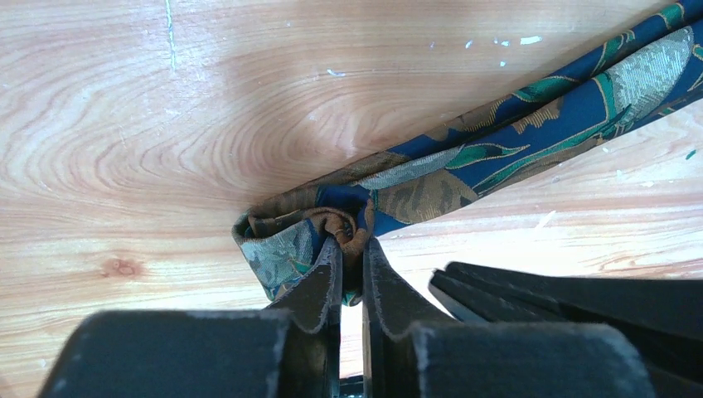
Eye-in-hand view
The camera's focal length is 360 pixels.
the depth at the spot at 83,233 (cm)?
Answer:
That's 14.6 centimeters.
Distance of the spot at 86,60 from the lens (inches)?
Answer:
The camera is 4.5 inches from the spot at 86,60.
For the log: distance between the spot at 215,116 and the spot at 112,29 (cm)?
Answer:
They're about 3.9 centimeters apart.
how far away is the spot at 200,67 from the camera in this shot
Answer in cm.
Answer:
12.2 centimeters from the camera.
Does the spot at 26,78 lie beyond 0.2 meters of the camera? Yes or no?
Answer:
No
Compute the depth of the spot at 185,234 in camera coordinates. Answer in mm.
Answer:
It's about 156 millimeters away.
